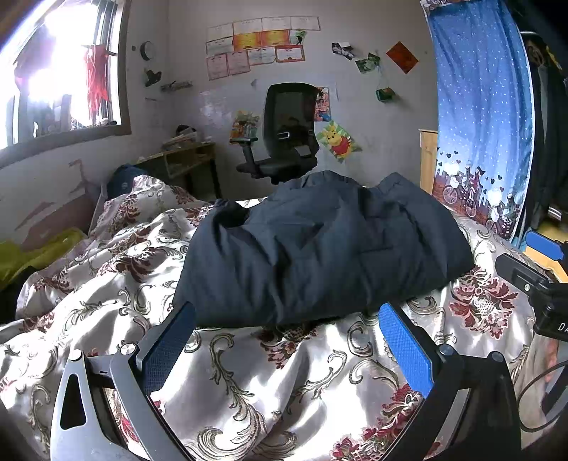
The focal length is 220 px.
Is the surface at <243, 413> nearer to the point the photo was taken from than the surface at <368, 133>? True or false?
True.
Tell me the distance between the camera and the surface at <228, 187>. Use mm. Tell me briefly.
Roughly 2134 millimeters from the viewpoint.
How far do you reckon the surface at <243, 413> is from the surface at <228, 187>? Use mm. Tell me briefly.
Somewhere around 2154 millimeters.
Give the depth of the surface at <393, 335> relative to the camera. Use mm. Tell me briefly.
About 88 millimeters.
